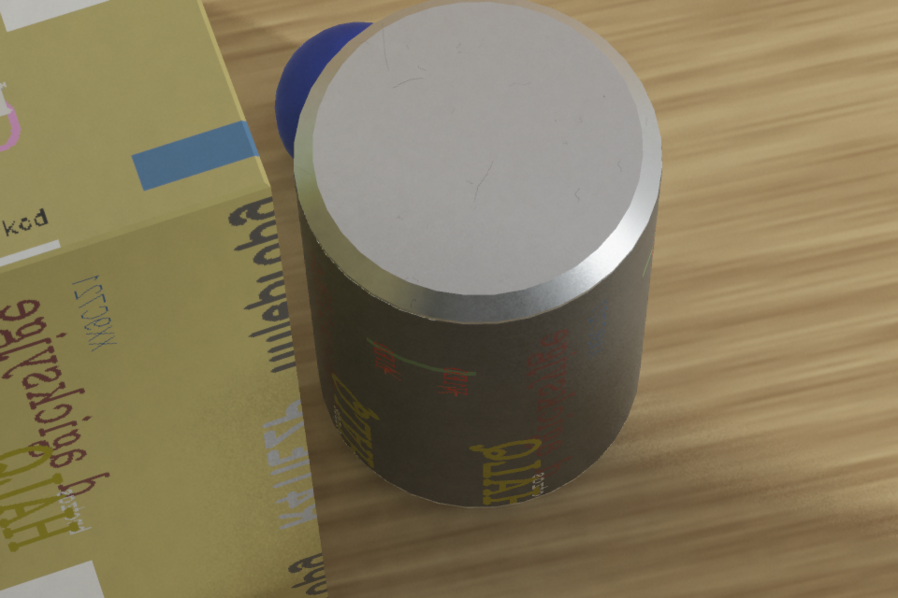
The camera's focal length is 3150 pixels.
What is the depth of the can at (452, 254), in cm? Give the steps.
Actual size ≈ 7.1 cm
Edge pixels: (304, 254), (652, 254)
Size in the image = 652 - 304 = 348 px
Distance from the camera = focal length * actual size / size in the image = 3150 * 7.1 / 348 = 64.3 cm
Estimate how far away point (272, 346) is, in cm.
56.4
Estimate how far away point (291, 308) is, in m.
0.735
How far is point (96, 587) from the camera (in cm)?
63.8
